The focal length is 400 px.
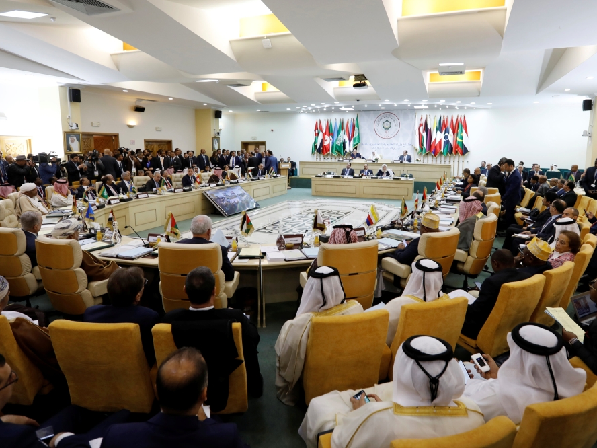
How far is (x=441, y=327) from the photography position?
7.82ft

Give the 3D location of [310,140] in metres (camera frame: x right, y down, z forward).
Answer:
(0.62, -4.24, 20.05)

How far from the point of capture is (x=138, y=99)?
1440 cm

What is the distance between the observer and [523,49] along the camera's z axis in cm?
697

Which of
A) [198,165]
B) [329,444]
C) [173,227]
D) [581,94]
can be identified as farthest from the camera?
[198,165]

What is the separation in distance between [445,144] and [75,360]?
17.7 metres

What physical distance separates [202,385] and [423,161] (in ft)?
59.0

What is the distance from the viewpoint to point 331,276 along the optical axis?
2313 millimetres

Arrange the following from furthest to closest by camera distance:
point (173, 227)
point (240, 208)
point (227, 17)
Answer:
1. point (240, 208)
2. point (227, 17)
3. point (173, 227)

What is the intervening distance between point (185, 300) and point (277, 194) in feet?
34.5

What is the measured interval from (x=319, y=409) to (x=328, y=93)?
13.0 metres

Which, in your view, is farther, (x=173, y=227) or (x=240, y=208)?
(x=240, y=208)

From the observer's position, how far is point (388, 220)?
9.49 metres

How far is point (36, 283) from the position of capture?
387cm

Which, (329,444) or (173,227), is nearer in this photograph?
(329,444)

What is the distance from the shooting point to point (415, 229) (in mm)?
5291

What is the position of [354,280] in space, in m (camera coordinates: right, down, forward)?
(0.50, 0.50, 3.53)

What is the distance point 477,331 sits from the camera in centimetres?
291

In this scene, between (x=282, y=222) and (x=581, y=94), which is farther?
(x=581, y=94)

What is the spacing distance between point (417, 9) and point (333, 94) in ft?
24.0

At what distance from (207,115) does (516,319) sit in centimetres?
1694

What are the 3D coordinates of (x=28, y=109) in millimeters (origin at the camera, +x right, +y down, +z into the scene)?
(-7772, -3282, 11239)

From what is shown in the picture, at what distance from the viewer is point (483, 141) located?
681 inches
